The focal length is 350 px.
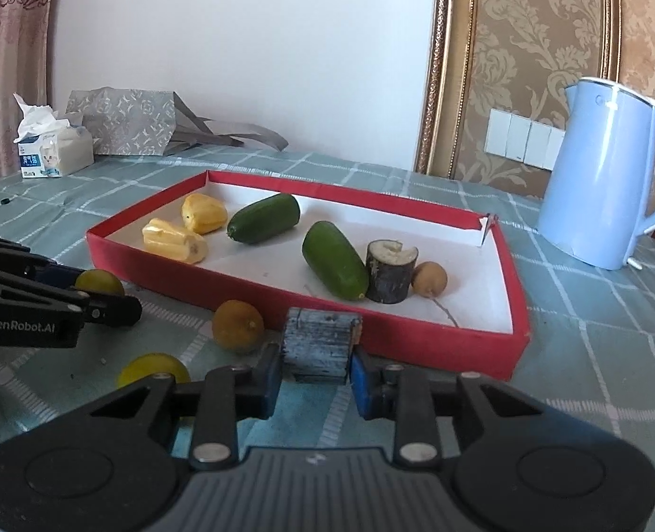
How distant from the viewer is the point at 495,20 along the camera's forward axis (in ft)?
1.63

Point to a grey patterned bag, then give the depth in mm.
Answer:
[127,120], 531 mm

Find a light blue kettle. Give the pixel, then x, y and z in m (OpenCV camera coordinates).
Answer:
(610, 175), at (0.349, -0.111, 0.319)

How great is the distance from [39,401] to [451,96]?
717 millimetres

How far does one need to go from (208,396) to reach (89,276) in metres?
0.16

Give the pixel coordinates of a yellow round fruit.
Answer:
(153, 369)

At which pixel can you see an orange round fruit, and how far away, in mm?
(237,324), 183 mm

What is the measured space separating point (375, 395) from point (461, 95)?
65.1 centimetres

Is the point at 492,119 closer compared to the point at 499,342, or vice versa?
the point at 499,342

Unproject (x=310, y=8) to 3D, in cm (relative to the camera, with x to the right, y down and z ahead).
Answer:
(-3.2, -58.2, 64.3)

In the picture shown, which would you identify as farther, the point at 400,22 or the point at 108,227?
the point at 400,22

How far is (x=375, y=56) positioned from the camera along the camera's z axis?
0.67 metres

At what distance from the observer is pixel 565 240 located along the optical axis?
37.4cm

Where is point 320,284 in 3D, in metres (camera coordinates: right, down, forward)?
(-0.005, 0.013, 0.258)

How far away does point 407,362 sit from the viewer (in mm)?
194

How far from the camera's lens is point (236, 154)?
1.937 ft

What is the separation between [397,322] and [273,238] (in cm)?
16.8

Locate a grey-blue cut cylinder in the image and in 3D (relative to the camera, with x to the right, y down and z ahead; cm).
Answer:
(319,345), at (-0.3, 3.1, 13.4)

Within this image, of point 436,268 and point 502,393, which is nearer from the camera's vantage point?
point 502,393

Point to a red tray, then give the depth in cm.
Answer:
(421, 345), 18.4 cm

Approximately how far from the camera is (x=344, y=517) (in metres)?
0.04

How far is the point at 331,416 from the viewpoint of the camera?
0.531ft

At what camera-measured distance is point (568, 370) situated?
0.20m
